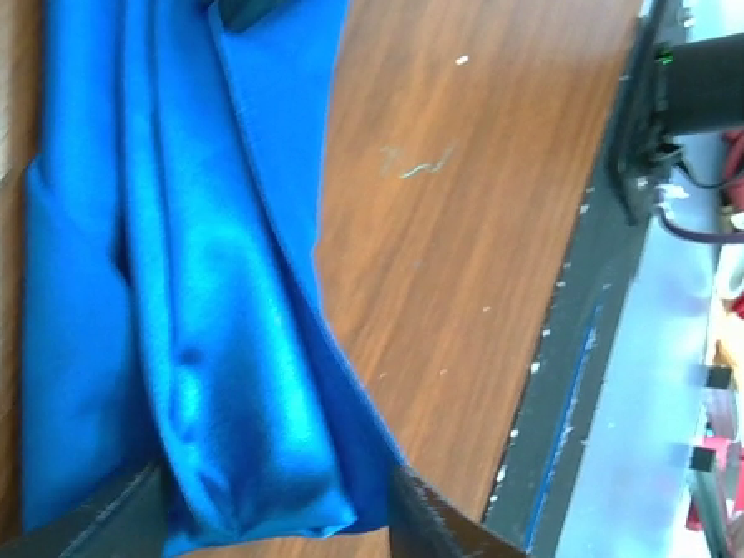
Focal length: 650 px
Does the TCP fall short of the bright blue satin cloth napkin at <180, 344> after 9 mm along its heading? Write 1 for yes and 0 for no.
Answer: 1
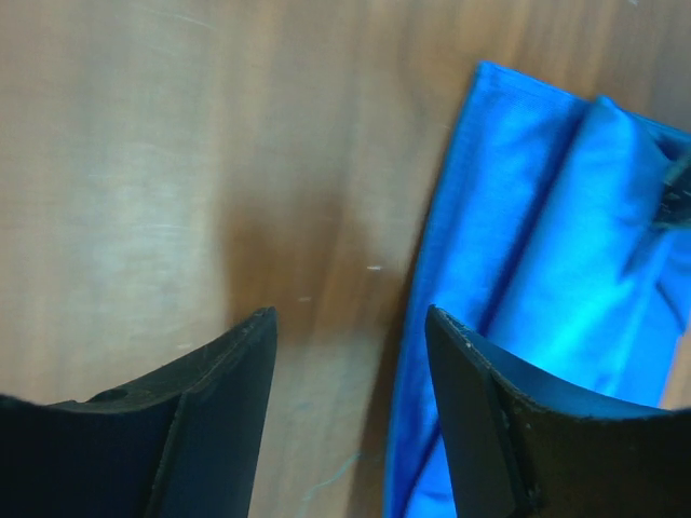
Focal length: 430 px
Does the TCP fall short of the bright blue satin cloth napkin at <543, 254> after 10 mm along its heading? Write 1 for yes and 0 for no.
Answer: 1
